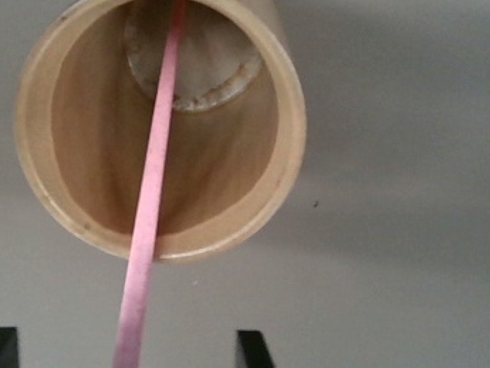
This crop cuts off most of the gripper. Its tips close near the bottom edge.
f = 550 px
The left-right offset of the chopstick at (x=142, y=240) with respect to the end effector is 0.4 cm to the right.
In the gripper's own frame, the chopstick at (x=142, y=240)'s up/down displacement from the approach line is 3.6 cm up.
